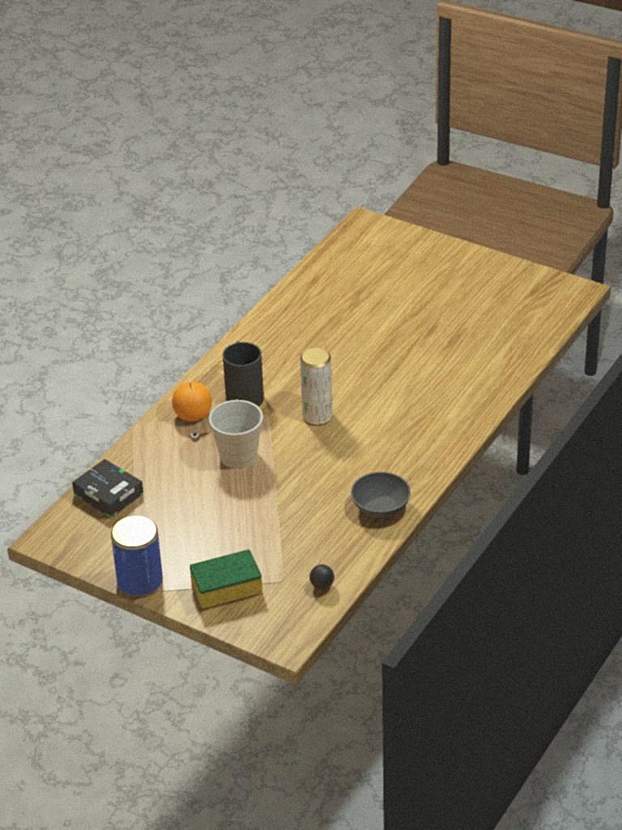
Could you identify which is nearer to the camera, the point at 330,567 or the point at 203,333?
the point at 330,567

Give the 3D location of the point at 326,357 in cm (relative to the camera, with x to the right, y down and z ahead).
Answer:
(2.7, -9.7, 339.4)

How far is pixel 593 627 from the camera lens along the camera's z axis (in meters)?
3.742

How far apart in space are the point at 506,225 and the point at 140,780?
4.616ft

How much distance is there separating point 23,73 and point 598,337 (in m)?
2.043

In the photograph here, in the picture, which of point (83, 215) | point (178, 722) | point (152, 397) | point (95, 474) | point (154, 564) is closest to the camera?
point (154, 564)

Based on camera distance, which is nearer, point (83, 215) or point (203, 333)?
point (203, 333)

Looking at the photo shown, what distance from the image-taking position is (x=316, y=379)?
11.147 feet

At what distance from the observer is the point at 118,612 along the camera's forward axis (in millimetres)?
4039

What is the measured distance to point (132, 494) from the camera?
331.8 cm

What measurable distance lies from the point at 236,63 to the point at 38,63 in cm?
57.0

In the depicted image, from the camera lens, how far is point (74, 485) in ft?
10.917

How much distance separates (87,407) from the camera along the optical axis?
14.889 feet

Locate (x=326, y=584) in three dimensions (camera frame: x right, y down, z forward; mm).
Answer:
(25, 266, 3139)

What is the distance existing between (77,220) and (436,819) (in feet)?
7.580

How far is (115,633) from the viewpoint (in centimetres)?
399.4

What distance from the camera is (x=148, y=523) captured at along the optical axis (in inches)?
123.10
